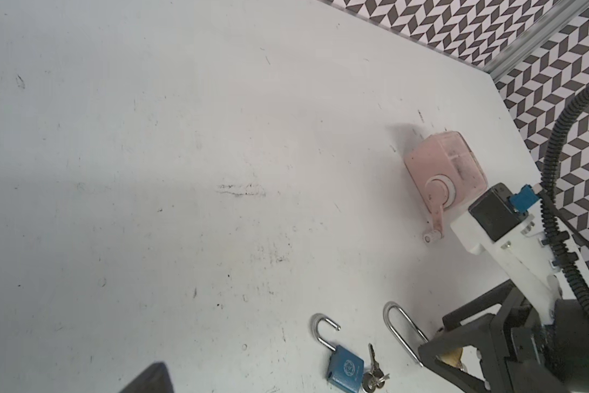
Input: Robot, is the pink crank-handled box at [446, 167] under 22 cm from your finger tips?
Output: No
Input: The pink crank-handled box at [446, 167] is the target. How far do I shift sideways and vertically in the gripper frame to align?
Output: Right by 12.4 cm, down by 8.3 cm
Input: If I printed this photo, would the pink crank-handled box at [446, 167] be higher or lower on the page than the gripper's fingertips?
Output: Higher
